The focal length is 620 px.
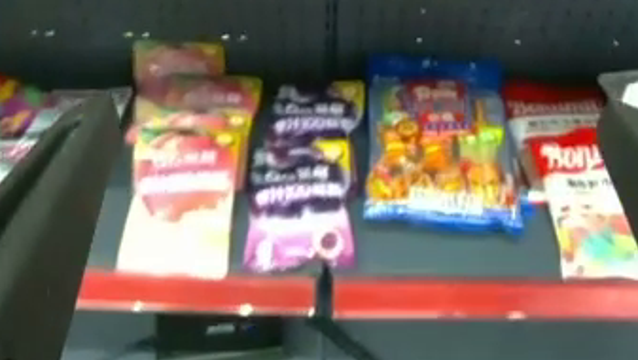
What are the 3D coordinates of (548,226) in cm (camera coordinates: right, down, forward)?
(23.1, 4.7, 63.9)

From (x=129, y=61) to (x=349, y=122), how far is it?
28.3cm

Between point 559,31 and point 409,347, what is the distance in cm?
50.8

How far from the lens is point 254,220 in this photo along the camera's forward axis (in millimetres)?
621

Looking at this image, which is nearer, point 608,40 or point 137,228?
point 137,228

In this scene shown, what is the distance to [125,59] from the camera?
75.1 cm

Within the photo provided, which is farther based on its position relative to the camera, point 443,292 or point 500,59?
point 500,59

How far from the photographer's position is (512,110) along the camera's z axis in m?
0.728

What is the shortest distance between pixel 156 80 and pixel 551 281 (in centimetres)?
49.3

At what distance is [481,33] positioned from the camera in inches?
28.35

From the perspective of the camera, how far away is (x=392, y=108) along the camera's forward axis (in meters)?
0.689

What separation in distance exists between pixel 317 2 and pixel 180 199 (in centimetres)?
26.6

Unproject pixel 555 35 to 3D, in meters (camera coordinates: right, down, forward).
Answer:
(0.276, -0.170, 0.724)

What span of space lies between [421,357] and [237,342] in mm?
275

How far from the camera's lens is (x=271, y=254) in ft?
1.968

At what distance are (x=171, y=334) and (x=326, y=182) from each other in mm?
405

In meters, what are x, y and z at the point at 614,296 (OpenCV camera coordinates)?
(0.283, 0.112, 0.609)

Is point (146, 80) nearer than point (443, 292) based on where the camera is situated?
No

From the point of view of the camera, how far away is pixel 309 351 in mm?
942

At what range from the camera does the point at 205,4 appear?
0.694m

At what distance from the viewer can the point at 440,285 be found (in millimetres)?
604
